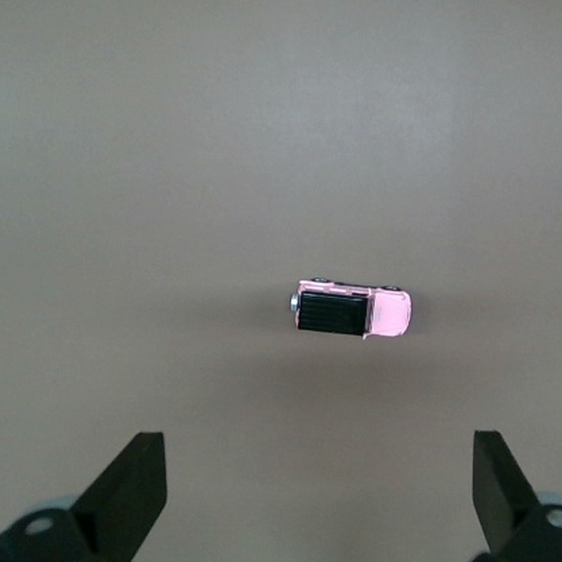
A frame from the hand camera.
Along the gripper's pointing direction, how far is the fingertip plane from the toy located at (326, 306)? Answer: ~385 millimeters
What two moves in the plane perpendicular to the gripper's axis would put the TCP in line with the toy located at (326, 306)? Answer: left by 18 millimeters; down by 37 millimeters
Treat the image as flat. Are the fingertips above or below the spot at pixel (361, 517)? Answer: above
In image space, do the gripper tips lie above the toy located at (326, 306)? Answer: no
